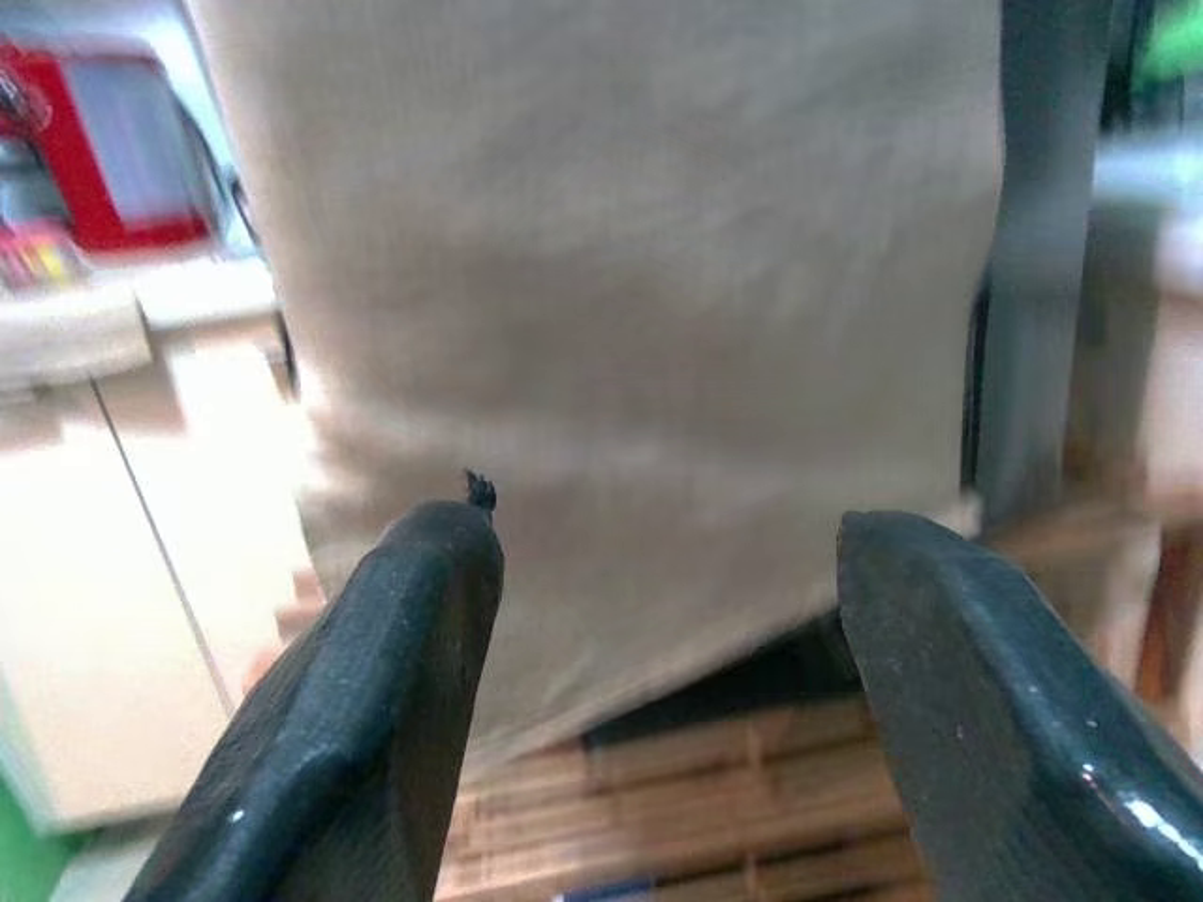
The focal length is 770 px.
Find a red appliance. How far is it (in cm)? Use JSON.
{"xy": [94, 123], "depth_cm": 98.8}
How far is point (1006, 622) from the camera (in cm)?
6.8
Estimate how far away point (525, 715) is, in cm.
44.7
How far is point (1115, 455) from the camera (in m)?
0.555
